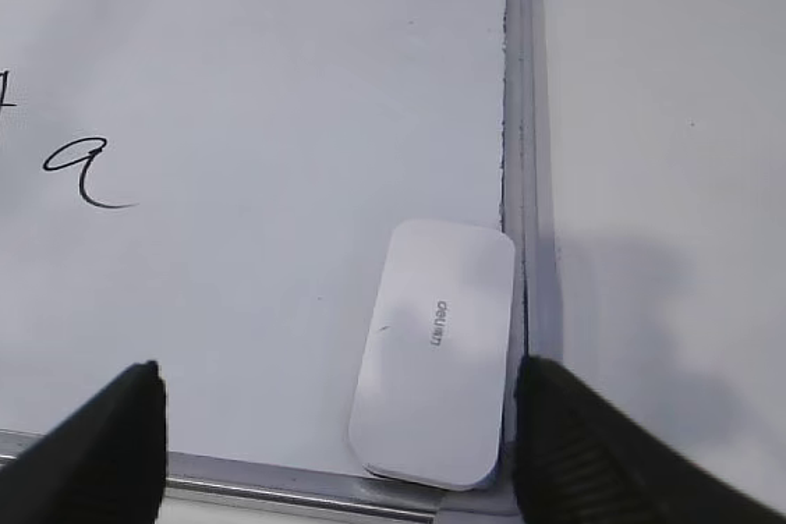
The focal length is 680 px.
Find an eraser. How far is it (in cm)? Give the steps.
Pixel: (438, 351)
Endpoints: (366, 341), (506, 364)
Size in the image = √((506 - 366)² + (364 - 341)²) = 142 px
True size ≈ 6.2 cm
Depth = focal length × true size / size in the image = 680 × 6.2 / 142 = 29.7 cm
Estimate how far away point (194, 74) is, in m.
0.470
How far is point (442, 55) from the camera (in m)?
0.468
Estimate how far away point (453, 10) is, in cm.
49.6
